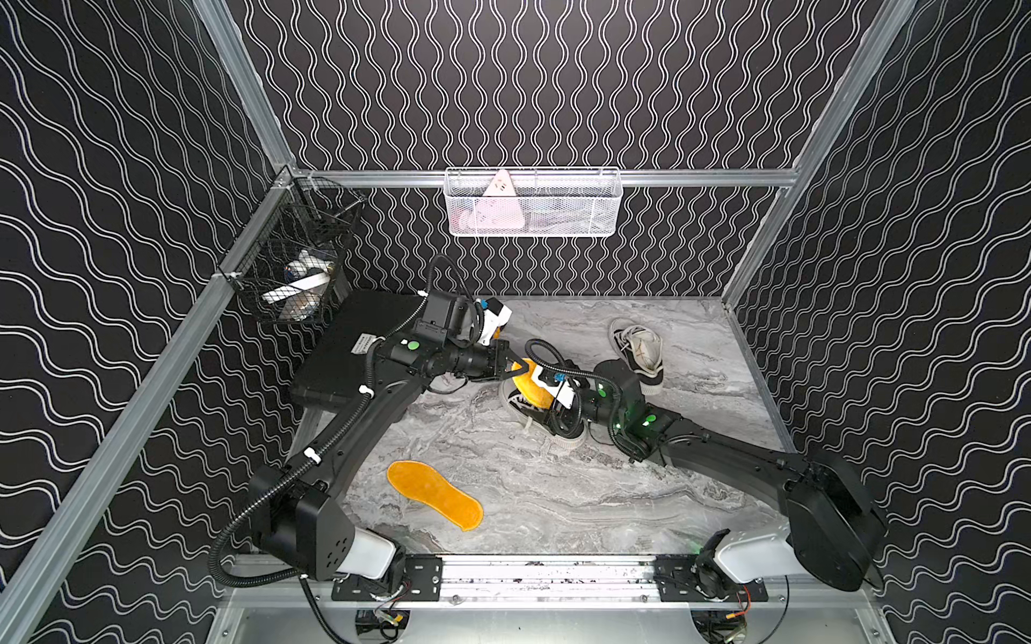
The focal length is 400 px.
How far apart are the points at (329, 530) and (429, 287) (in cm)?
34.5
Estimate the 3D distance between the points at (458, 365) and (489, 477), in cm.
36.1
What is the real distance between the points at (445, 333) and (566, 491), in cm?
48.0
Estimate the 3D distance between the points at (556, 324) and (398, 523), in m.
0.653
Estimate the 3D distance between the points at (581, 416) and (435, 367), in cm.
27.9
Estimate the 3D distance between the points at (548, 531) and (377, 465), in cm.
40.3
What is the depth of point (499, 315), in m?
0.712
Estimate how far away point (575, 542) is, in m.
0.806
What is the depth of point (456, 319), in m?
0.624
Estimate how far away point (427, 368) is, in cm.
55.6
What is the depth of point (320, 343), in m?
1.097
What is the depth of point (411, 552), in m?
0.791
